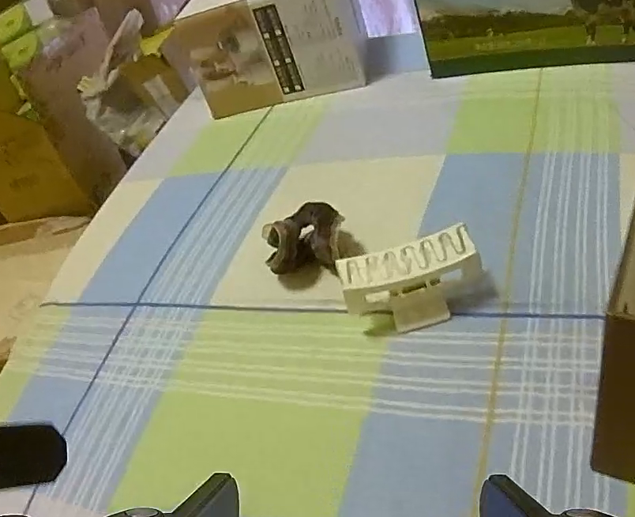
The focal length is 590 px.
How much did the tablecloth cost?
Can't tell from the photo.
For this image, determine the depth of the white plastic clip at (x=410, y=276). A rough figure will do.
The camera is separated from the white plastic clip at (x=410, y=276) by 14in.
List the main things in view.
Tablecloth, white plastic piece, dark curled object, boxes, plastic bag, gripper parts
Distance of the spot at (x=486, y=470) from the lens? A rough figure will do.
Looking through the camera, the spot at (x=486, y=470) is about 11in away.
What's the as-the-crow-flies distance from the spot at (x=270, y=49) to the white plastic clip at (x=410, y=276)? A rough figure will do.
Straight-line distance, the spot at (x=270, y=49) to the white plastic clip at (x=410, y=276): 15in.
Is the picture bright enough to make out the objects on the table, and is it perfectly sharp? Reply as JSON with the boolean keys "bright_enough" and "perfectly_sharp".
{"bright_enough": true, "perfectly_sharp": false}
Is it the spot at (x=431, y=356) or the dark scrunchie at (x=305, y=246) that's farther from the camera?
Of the spot at (x=431, y=356) and the dark scrunchie at (x=305, y=246), the one farther from the camera is the dark scrunchie at (x=305, y=246).
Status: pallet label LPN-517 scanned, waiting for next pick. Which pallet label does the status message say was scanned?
LPN-517
